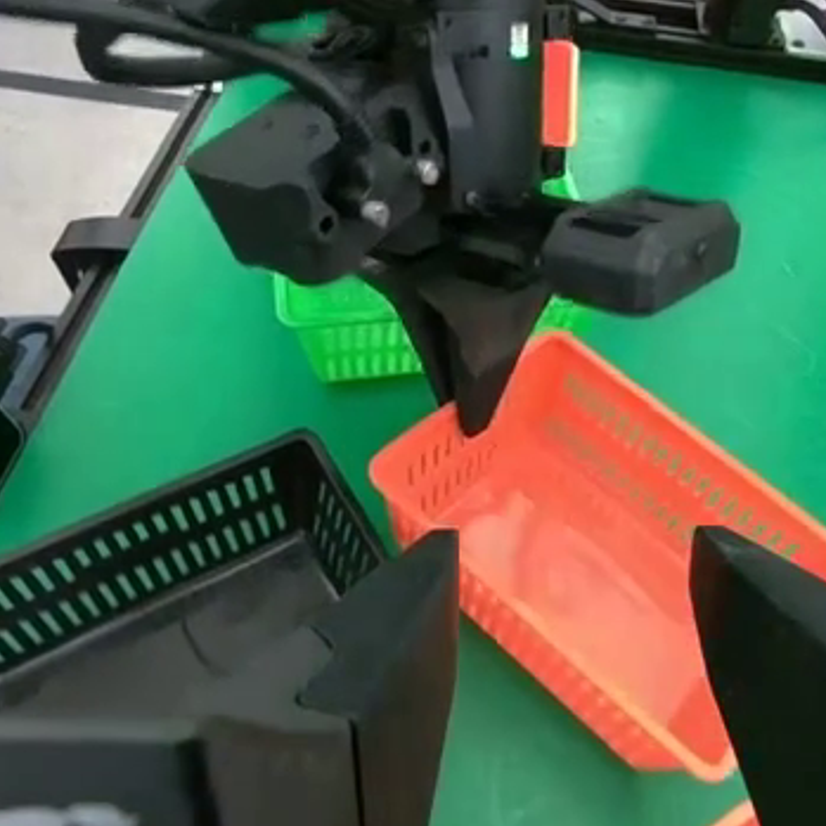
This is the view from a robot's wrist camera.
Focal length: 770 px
Q: Which way, right or left, should the orange basket at (578,491) be shifted to be centred horizontally in the image?
A: left
Q: Is the gripper to the right of the green basket at (341,318)?
A: yes
Q: To get to the green basket at (341,318), does the orange basket at (578,491) need to travel up or down in the frame?
A: up
